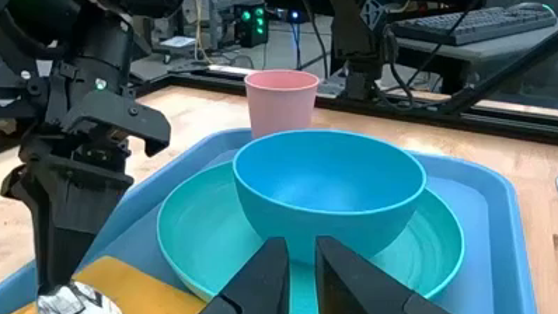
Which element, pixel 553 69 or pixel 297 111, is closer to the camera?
pixel 297 111

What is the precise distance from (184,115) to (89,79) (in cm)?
45.8

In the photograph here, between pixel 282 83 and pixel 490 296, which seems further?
pixel 282 83

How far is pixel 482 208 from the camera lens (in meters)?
0.487

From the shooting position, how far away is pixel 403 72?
1028 millimetres

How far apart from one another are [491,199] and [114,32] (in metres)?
0.407

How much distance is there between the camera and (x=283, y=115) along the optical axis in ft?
1.648

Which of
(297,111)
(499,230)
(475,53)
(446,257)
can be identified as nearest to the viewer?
(446,257)

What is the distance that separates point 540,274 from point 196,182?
0.321 meters

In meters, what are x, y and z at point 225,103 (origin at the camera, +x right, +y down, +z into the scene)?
(-0.098, -0.096, 0.813)

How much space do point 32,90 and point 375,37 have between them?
53.7 centimetres

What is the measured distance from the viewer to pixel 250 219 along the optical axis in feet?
1.140

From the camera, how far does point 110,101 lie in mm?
258

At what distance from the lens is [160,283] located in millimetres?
341

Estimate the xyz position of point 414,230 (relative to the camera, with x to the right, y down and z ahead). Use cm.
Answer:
(12.1, 6.7, 41.4)

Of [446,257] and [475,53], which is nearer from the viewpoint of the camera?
[446,257]

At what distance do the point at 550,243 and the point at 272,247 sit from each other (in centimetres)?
43.1

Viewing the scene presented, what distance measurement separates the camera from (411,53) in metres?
1.008

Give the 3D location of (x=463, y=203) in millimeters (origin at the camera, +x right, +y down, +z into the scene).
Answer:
(197, 51, 496)

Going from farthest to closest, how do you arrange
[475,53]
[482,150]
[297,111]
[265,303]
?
1. [475,53]
2. [482,150]
3. [297,111]
4. [265,303]

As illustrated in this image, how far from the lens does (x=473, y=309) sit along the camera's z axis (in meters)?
0.347

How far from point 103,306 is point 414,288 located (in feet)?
0.746

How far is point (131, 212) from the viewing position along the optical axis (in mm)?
438
